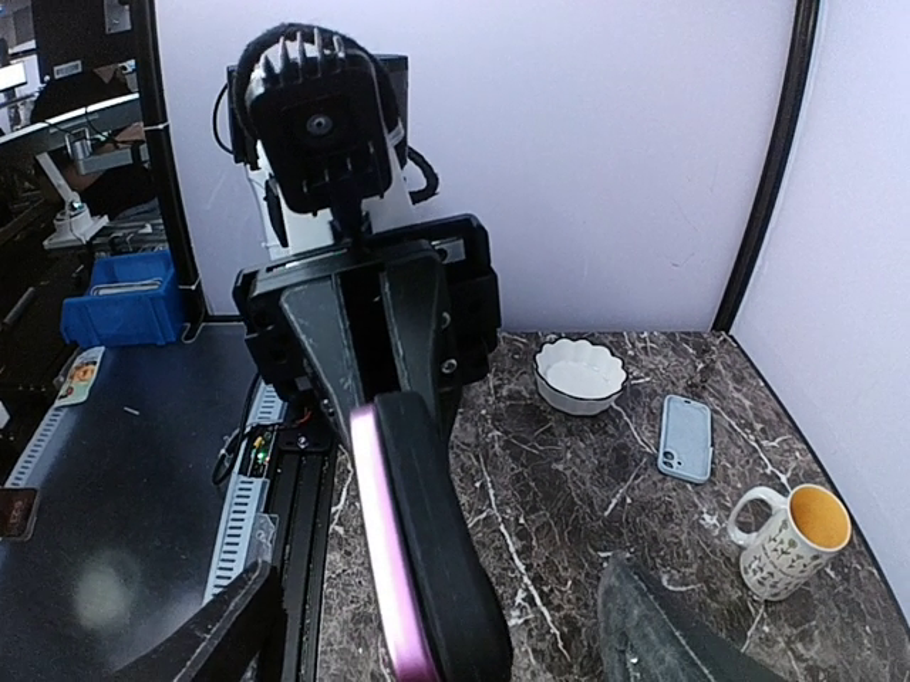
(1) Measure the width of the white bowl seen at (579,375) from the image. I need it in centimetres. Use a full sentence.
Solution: In reality, the white bowl seen at (579,375) is 13.0 centimetres wide.
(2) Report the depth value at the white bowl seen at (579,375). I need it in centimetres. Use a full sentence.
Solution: The estimated depth of the white bowl seen at (579,375) from the camera is 70.6 centimetres.
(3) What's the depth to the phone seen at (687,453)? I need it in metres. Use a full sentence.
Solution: The z-distance from the camera to the phone seen at (687,453) is 0.602 metres.
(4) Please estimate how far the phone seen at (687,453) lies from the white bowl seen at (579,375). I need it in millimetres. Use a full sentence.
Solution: The 3D distance between the phone seen at (687,453) and the white bowl seen at (579,375) comes to 198 millimetres.
